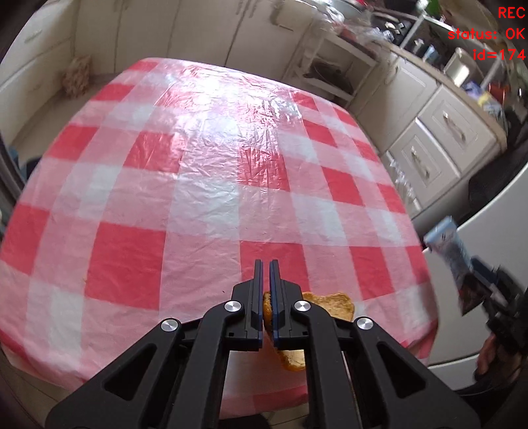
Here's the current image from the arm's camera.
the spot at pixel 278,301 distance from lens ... 0.08 m
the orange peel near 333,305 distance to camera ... 0.12 m
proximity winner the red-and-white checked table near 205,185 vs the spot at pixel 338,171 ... The red-and-white checked table near 205,185
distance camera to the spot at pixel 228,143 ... 0.20 m
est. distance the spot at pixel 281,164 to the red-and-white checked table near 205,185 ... 0.09 m
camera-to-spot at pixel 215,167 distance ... 0.18 m
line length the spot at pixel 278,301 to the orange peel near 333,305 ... 0.06 m
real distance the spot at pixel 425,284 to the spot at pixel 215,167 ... 0.30 m
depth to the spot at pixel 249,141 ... 0.22 m
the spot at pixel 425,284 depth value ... 0.20 m
